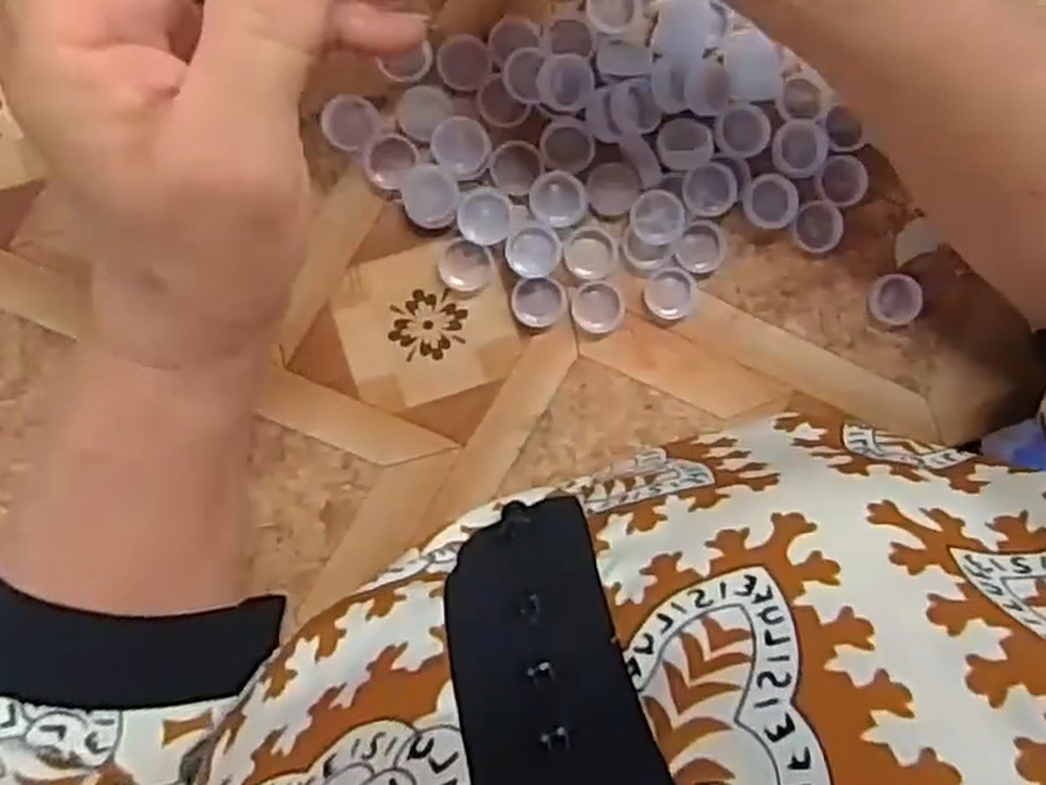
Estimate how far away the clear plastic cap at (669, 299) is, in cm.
34.8
